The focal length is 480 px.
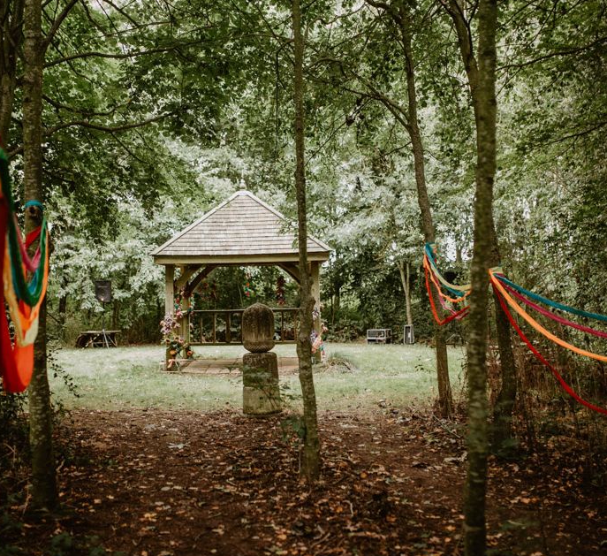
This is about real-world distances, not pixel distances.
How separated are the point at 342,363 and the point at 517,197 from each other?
5225 millimetres

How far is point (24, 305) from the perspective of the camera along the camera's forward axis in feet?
7.76

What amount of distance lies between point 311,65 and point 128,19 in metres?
2.34

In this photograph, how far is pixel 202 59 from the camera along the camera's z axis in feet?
17.2

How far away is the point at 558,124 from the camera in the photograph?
5442 millimetres

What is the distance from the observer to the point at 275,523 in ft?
10.3

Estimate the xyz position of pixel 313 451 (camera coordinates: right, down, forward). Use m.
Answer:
(0.07, 1.34, 3.67)

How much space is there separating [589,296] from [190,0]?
5742mm

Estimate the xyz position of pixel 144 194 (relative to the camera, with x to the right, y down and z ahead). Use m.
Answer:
(-2.18, -1.14, 6.51)

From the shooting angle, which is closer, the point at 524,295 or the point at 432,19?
the point at 524,295

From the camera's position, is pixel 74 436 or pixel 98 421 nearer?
pixel 74 436

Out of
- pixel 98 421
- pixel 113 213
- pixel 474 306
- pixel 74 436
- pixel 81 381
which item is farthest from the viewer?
pixel 81 381

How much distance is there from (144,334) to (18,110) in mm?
13895

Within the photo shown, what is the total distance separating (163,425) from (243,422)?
95cm

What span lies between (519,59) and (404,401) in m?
4.76

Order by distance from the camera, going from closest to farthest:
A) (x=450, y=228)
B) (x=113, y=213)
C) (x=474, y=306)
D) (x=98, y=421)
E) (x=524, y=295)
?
(x=474, y=306) < (x=524, y=295) < (x=98, y=421) < (x=113, y=213) < (x=450, y=228)

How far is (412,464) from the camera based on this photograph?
13.9 ft

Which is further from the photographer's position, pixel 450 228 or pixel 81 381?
pixel 450 228

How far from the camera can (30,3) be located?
10.2 feet

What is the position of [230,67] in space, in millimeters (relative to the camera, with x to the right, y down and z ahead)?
(-818, -2343, 5323)

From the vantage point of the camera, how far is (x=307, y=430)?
3656 millimetres

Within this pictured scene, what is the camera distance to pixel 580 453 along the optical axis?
4.01 metres

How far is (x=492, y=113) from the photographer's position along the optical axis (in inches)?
91.2
